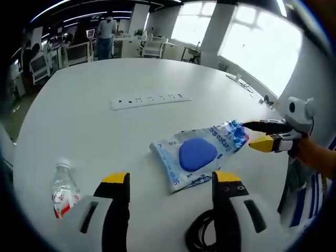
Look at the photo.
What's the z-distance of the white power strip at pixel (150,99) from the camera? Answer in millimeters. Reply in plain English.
The white power strip at pixel (150,99) sits 360 mm from the camera.
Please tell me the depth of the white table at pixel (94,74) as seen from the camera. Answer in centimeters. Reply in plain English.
Relative to the camera, the white table at pixel (94,74) sits at a depth of 41.9 cm.
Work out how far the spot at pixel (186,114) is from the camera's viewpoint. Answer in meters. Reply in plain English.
The camera is separated from the spot at pixel (186,114) by 0.354 m.
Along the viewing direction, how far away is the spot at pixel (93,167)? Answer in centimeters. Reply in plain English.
The range from the camera to the spot at pixel (93,167) is 16.8 cm.
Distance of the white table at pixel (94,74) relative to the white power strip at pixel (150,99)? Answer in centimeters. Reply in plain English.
The distance from the white power strip at pixel (150,99) to the white table at pixel (94,74) is 36.8 cm.
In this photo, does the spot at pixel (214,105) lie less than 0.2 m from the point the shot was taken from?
No
